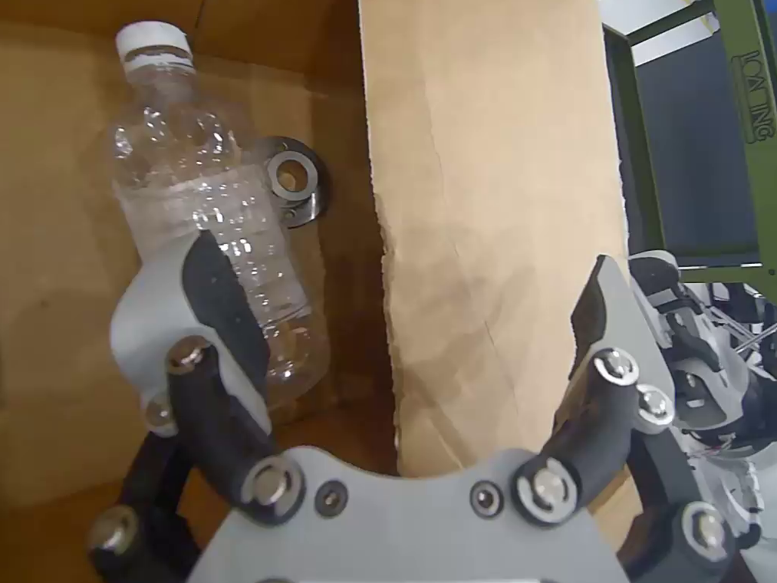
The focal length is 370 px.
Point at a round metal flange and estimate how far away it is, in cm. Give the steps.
Location: (284, 156)
Opposite edges: (283, 137), (313, 219)
Span in pixels = √((313 - 283)² + (219 - 137)²) = 87 px
Physical span ≈ 5.5 cm
Depth = focal length × physical span / span in pixels = 370 × 5.5 / 87 = 23.4 cm
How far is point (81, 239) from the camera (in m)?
0.17
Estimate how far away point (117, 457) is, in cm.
16.7
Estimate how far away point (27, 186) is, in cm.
16.0
